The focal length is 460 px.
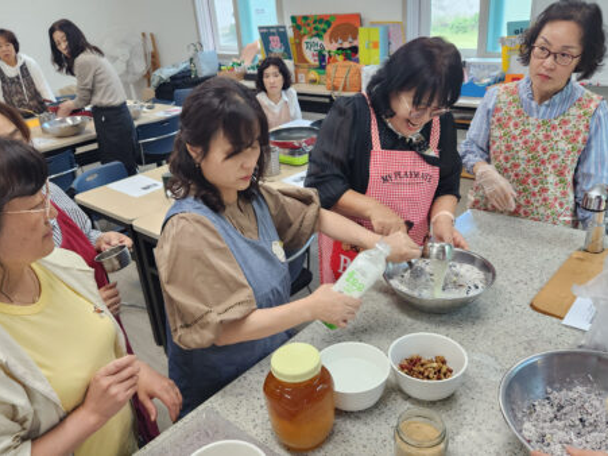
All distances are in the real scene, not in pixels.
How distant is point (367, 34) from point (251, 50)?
7.04 ft

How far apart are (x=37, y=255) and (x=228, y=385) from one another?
1.67ft

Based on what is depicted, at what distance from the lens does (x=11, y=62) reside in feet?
14.4

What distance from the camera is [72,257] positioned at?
1.23 m

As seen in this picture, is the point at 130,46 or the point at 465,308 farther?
the point at 130,46

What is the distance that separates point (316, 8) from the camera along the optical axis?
5.89 metres

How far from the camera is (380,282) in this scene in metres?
1.48

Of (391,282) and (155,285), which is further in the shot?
(155,285)

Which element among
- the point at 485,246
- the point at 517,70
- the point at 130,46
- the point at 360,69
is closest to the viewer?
the point at 485,246

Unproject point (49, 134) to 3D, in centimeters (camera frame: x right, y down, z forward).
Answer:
(-225, -83, 408)

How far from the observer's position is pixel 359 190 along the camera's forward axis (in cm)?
172

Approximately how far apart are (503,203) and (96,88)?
3359mm

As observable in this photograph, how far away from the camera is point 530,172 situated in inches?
74.5

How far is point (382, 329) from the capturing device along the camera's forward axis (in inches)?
49.0

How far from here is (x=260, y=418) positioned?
3.27 feet

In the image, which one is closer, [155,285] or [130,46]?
[155,285]

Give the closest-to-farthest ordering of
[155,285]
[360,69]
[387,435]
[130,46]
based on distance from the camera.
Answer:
[387,435], [155,285], [360,69], [130,46]

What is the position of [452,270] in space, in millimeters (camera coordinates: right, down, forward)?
(472, 135, 1464)

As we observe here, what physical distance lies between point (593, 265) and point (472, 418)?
0.84m

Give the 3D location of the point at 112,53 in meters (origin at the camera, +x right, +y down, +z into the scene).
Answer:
(-3.14, -2.86, 7.56)

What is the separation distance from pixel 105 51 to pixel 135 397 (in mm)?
7643

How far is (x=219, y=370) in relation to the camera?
1203 millimetres

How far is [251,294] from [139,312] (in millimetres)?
2466
